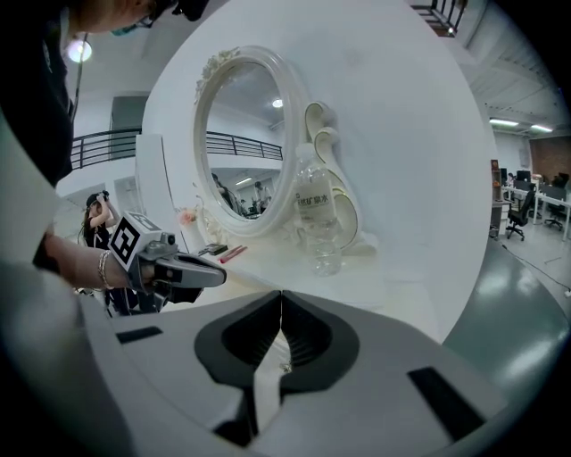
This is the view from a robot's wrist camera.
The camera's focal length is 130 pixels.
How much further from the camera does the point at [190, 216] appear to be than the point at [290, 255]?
approximately 22.8 cm
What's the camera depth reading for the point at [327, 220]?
approximately 20.9 cm
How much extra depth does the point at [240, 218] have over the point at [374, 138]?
approximately 27.9 cm
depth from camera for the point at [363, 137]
approximately 22.1 cm
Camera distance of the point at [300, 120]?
approximately 23.1 cm
